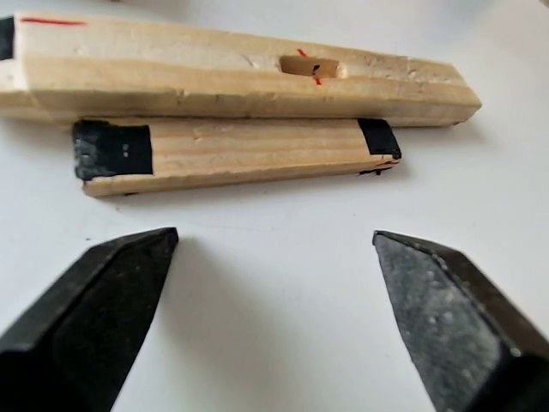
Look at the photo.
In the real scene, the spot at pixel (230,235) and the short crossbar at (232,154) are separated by 0.032 meters, point to point.
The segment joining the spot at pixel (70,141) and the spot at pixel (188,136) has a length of 0.043 meters.
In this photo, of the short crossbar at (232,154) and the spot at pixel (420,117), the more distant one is the spot at pixel (420,117).
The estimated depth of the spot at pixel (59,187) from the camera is 0.090 meters.
